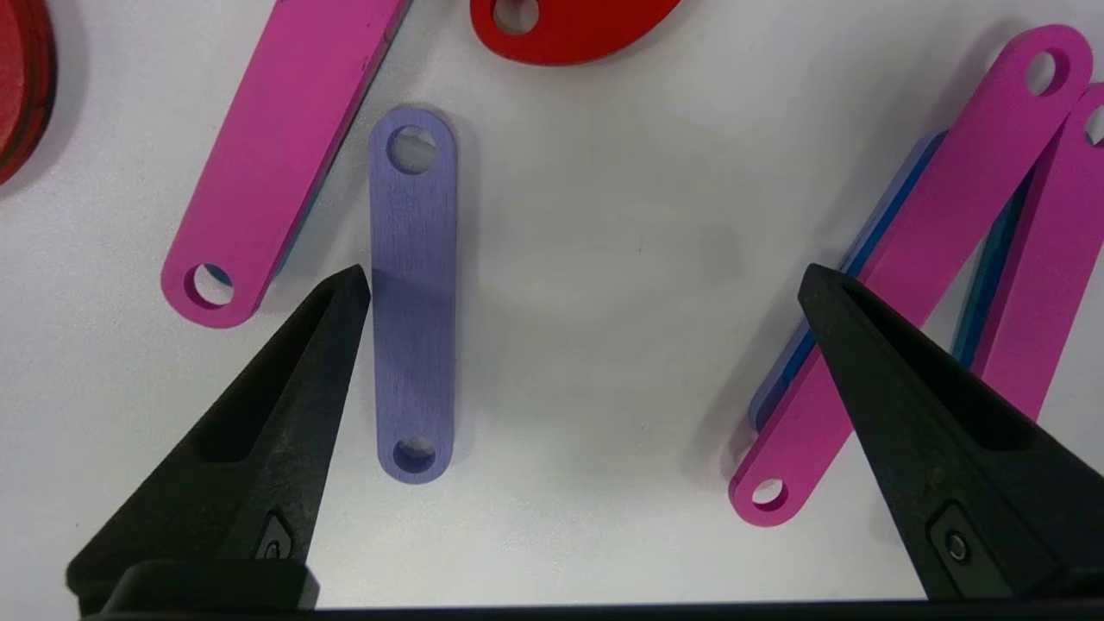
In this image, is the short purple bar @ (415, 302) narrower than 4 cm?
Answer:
yep
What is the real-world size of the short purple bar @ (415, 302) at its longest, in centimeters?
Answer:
8.8 cm
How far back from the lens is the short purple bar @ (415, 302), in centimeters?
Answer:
12.6 cm
